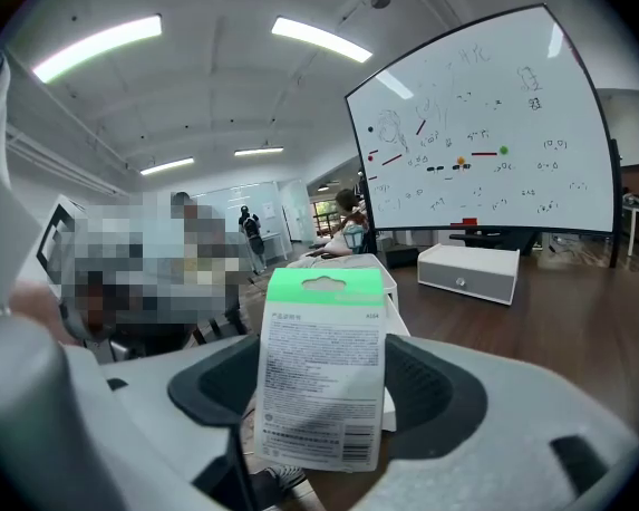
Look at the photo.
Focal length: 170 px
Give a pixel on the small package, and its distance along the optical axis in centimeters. (321,364), 7.8 centimeters
